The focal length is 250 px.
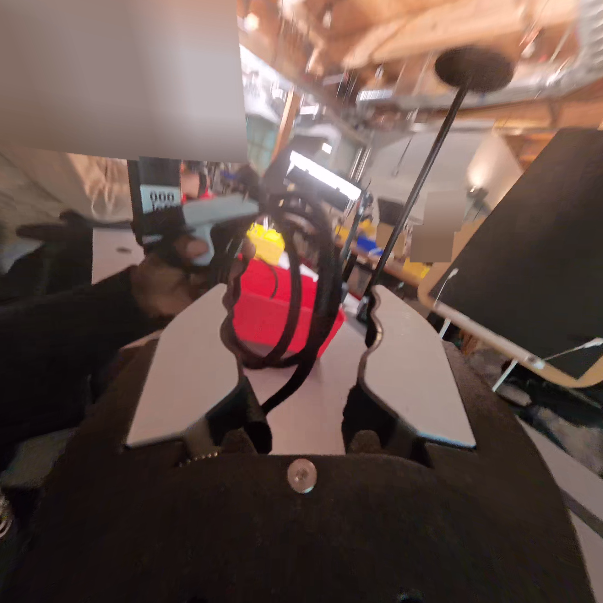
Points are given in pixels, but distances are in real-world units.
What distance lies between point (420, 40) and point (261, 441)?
4.559 metres

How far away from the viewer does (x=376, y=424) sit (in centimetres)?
7.0

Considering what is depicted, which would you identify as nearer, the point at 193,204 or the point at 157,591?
the point at 157,591

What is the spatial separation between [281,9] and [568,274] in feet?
15.891

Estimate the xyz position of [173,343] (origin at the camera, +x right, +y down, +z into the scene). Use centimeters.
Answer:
(-4.4, 1.4, 8.7)

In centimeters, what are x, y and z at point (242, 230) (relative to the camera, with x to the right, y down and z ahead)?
(-4.6, -5.6, 19.7)

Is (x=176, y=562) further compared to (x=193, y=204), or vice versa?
(x=193, y=204)

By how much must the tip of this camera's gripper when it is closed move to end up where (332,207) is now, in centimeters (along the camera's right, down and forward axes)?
(10.6, -31.6, 72.9)

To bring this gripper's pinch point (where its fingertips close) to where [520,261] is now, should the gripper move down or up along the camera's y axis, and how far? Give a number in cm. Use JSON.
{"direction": "up", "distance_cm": 7.1}

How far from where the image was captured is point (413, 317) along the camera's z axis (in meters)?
0.101

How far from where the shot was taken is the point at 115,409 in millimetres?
66

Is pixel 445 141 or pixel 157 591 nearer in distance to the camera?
pixel 157 591

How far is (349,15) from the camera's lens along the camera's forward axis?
140.69 inches

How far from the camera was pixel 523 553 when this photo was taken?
0.043 meters

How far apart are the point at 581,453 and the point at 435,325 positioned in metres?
1.407

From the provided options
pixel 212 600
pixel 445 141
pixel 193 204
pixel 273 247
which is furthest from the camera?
pixel 445 141

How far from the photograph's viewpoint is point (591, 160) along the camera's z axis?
480 millimetres

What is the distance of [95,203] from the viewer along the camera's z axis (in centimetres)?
74.4

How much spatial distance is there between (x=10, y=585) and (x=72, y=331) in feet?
0.595

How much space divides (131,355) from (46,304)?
0.394ft

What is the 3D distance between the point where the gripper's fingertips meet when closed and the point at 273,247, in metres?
0.843

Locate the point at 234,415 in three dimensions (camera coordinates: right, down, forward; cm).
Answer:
(-1.9, 3.2, 7.2)

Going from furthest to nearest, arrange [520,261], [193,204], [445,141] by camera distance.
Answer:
1. [445,141]
2. [520,261]
3. [193,204]

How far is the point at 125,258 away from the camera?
61.4cm

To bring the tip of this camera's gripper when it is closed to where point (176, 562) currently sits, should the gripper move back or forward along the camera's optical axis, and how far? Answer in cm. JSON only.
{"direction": "back", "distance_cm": 10.5}

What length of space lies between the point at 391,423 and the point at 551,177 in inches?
28.24

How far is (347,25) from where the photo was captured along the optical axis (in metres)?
3.796
